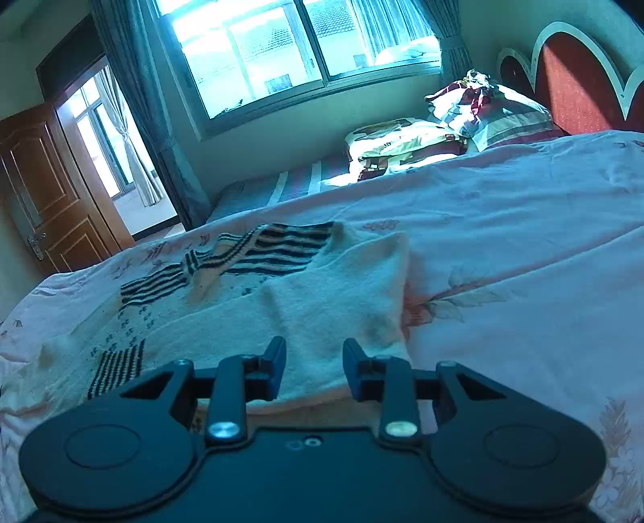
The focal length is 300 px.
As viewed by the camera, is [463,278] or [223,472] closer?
[223,472]

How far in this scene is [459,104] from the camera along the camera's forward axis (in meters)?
1.106

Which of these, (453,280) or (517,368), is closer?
(517,368)

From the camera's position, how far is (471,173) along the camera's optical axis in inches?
14.17

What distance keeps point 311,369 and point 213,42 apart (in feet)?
6.988

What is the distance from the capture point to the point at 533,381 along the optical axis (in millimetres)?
136

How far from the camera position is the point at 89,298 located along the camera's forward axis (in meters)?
0.455

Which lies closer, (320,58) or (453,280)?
(453,280)

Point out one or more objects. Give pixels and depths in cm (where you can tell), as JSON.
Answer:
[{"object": "small cream knit sweater", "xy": [226, 309], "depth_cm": 27.9}, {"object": "red headboard", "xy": [580, 96]}, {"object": "wooden door", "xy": [44, 193]}, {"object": "window", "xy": [302, 48]}, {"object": "pale floral sheet", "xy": [523, 262], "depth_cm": 21.2}]

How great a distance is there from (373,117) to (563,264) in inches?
67.66

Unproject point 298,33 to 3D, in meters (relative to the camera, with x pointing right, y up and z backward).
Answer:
(-0.105, 1.504, -1.415)

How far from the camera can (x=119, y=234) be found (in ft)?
7.219

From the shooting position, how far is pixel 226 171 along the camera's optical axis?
181.9cm

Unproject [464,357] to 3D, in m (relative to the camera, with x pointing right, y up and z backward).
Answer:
(0.096, -0.054, -0.170)

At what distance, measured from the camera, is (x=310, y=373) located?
0.619 ft

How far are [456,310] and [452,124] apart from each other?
1.312m

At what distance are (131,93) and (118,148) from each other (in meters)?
2.435

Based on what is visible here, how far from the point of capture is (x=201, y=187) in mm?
1812
